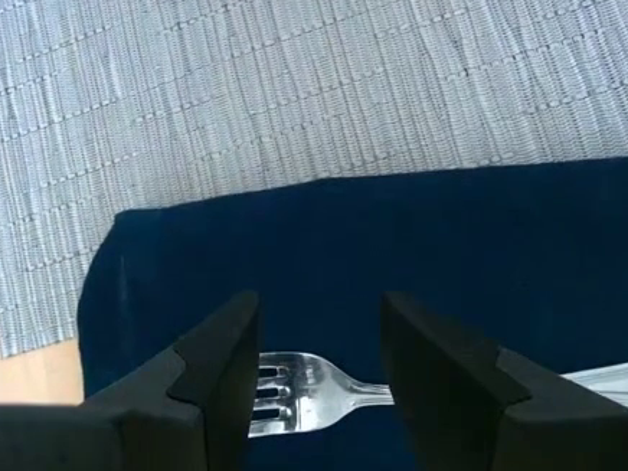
Q1. Pixel (609, 51): more than 38 cm from the lens or not?
A1. No

Q2. If I'm looking through this camera, how far away is pixel (54, 189)? Measure in centimeters.
A2. 18.2 cm

Q3. Distance of pixel (239, 167) from the lens? Measure in centimeters.
A3. 17.6 cm

Q4. Pixel (245, 48) — depth? Measure in centimeters.
A4. 18.0 cm

Q5. Measure pixel (576, 249) to pixel (54, 189), straight line. Measure in centimeters.
A5. 19.5 cm

Q6. How far does pixel (576, 249) lie from the point of view of this shot? Measure in centimeters.
A6. 15.9 cm

Q7. i need the depth for pixel (274, 308)
Measure in centimeters.
A7. 16.1 cm

Q8. Is the camera more than 8 cm away from pixel (35, 395)?
A8. Yes

